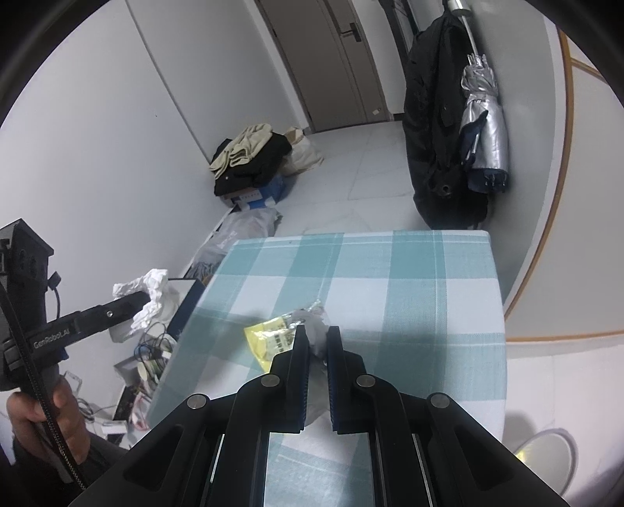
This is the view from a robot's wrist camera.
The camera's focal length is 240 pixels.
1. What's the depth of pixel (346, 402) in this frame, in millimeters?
71 millimeters
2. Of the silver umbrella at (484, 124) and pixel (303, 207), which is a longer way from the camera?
Pixel (303, 207)
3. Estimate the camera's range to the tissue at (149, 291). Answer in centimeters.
15.4 centimeters
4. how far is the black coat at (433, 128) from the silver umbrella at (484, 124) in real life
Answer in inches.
4.0 inches
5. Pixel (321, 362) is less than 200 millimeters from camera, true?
Yes
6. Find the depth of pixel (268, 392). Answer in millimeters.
71 millimeters
